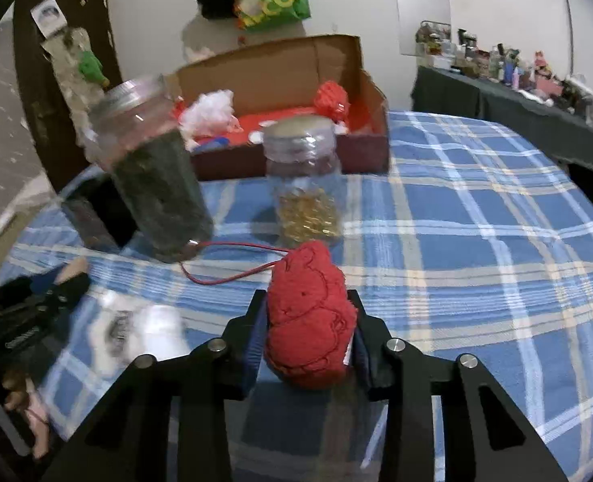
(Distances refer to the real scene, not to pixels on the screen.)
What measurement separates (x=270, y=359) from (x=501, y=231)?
0.595ft

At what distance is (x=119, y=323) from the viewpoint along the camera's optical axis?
4.76 inches

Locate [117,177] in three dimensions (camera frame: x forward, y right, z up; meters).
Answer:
(0.123, -0.113, 0.038)

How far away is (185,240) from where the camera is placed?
166 millimetres

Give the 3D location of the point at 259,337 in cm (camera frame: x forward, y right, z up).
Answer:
(9.0, -1.4, -3.7)

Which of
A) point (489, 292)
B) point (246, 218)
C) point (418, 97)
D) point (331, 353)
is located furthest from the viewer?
point (418, 97)

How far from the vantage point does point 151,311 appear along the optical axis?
11.7 cm

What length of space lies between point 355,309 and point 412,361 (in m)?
0.04

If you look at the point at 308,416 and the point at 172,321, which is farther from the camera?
the point at 172,321

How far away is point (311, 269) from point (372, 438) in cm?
8.1

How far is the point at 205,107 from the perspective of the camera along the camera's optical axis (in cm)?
33.7

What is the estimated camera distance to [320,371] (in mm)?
82

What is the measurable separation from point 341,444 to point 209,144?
32.7 centimetres

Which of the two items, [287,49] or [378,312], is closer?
[378,312]

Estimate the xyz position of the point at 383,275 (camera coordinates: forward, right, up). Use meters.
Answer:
(0.138, 0.050, -0.020)

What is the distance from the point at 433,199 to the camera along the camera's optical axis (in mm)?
182

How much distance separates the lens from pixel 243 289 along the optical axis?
14.6cm

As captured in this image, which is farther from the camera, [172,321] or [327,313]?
[172,321]

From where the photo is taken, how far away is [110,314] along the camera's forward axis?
0.13m

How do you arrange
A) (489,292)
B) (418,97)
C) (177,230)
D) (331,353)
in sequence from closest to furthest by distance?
(331,353) < (489,292) < (177,230) < (418,97)

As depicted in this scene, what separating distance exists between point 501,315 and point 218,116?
418 mm

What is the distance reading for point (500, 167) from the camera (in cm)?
20.7

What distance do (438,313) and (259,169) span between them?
0.631 ft
